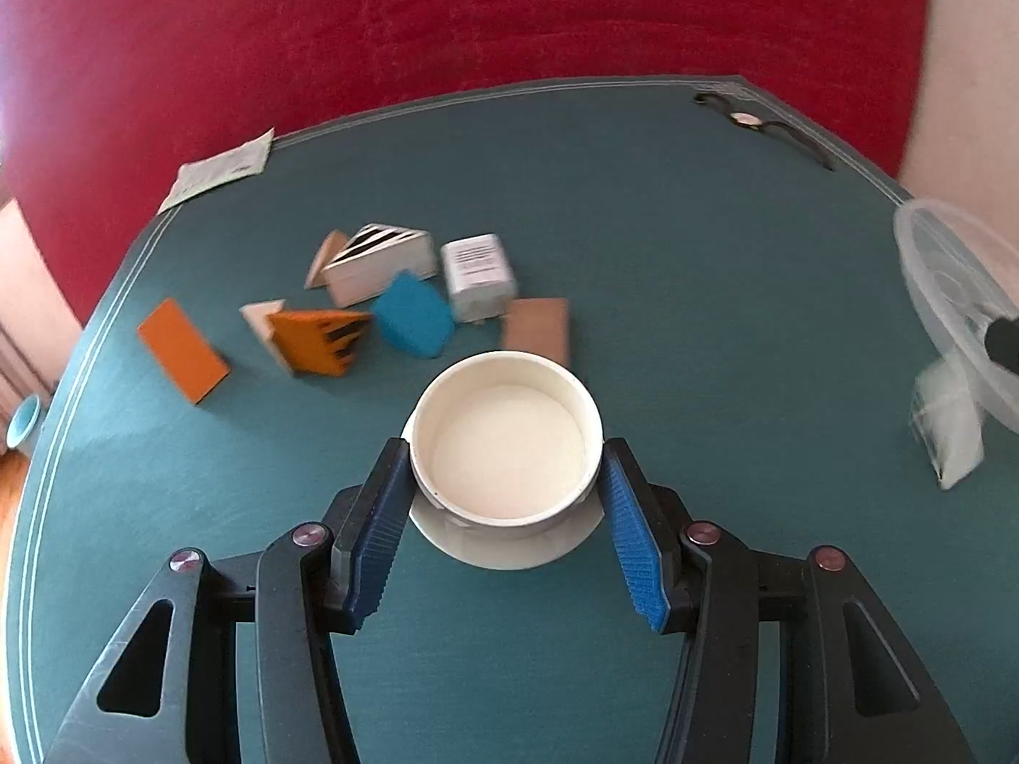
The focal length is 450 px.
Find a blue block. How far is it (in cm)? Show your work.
Position in the image: (412, 316)
Edge pixels: (385, 290), (446, 345)
Span in pixels = sqrt((446 - 385)**2 + (345 - 290)**2) = 82 px
Physical span ~ 3.9 cm
Depth = focal length * physical span / span in pixels = 450 * 3.9 / 82 = 21.4 cm
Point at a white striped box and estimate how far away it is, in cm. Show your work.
Position in the image: (382, 261)
Edge pixels: (324, 278), (432, 239)
Span in pixels = sqrt((432 - 324)**2 + (278 - 239)**2) = 115 px
Physical span ~ 6.1 cm
Depth = focal length * physical span / span in pixels = 450 * 6.1 / 115 = 23.9 cm
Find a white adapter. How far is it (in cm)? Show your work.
Position in the image: (481, 276)
Edge pixels: (446, 286), (512, 270)
Span in pixels = sqrt((512 - 446)**2 + (286 - 270)**2) = 68 px
Physical span ~ 3.3 cm
Depth = focal length * physical span / span in pixels = 450 * 3.3 / 68 = 21.8 cm
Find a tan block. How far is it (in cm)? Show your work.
Position in the image: (537, 329)
Edge pixels: (502, 333), (570, 333)
Span in pixels = 570 - 502 = 68 px
Physical span ~ 3.0 cm
Depth = focal length * physical span / span in pixels = 450 * 3.0 / 68 = 19.9 cm
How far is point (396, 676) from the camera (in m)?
0.115
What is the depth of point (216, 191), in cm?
38.4
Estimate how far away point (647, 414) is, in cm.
17.9
